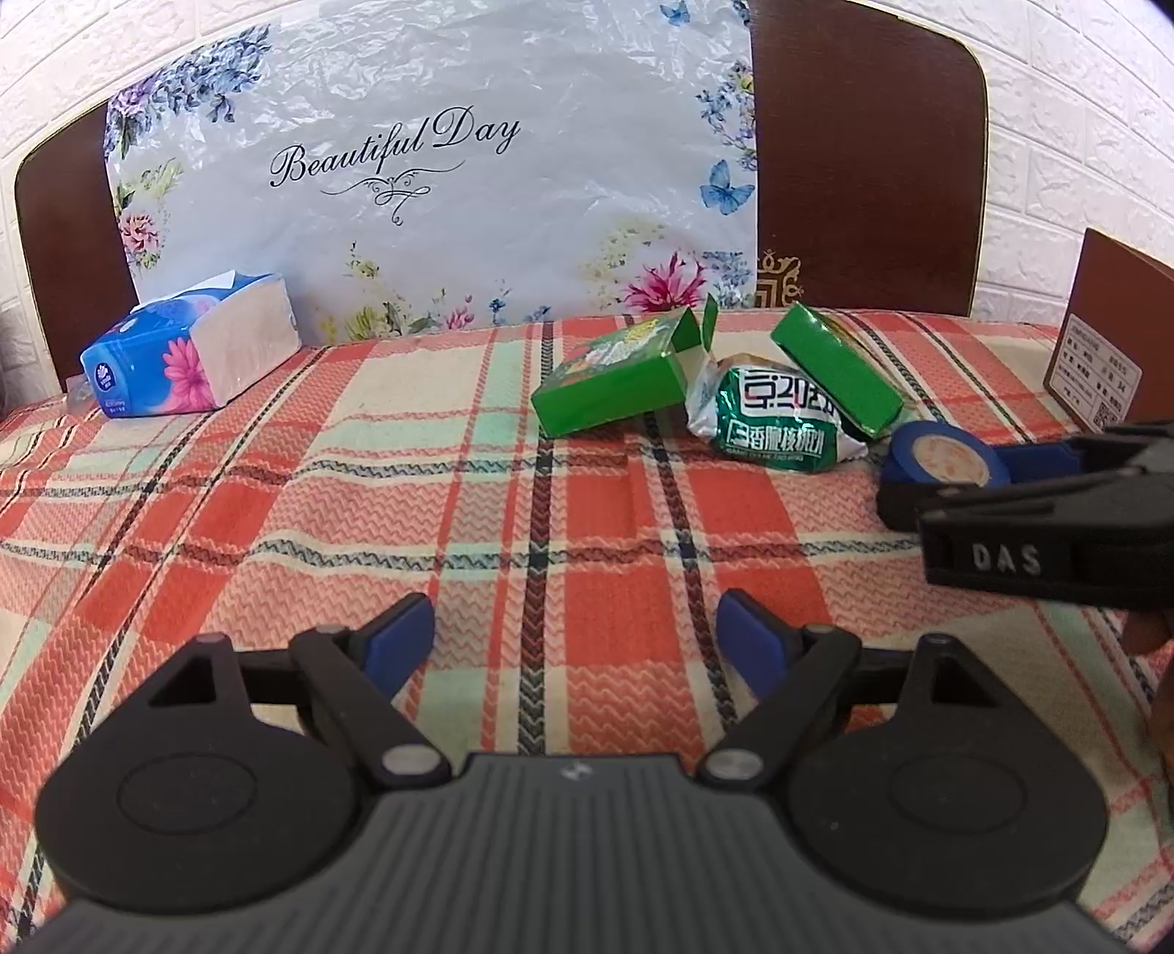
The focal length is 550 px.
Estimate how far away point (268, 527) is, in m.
0.188
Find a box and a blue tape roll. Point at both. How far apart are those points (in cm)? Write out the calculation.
Box: pixel (637, 369), depth ≈ 19.5 cm
Blue tape roll: pixel (927, 452), depth ≈ 18.6 cm
Difference in the image plane ≈ 12.2 cm
Depth difference = 19.5 − 18.6 = 0.9 cm
Total distance = √(difference in the image plane² + depth difference²) = √(12.2² + 0.9²) = 12.2 cm
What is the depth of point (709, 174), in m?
0.312
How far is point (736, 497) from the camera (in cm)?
19.1
